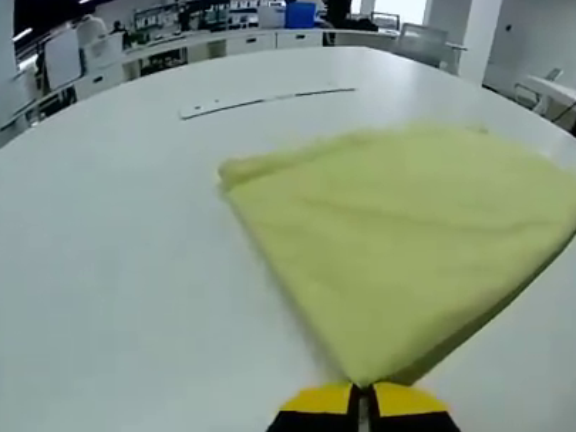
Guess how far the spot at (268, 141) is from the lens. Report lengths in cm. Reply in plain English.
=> The camera is separated from the spot at (268, 141) by 31.4 cm.
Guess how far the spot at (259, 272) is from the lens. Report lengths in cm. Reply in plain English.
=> The camera is separated from the spot at (259, 272) by 17.3 cm.
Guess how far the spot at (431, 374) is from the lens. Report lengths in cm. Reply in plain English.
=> The camera is separated from the spot at (431, 374) by 11.3 cm.
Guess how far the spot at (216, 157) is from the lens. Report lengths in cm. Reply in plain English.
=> The camera is separated from the spot at (216, 157) by 29.3 cm.
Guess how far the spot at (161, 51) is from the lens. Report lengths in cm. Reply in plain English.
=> The camera is separated from the spot at (161, 51) by 180.0 cm.
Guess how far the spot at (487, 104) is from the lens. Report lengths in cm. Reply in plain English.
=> The camera is separated from the spot at (487, 104) by 49.2 cm.
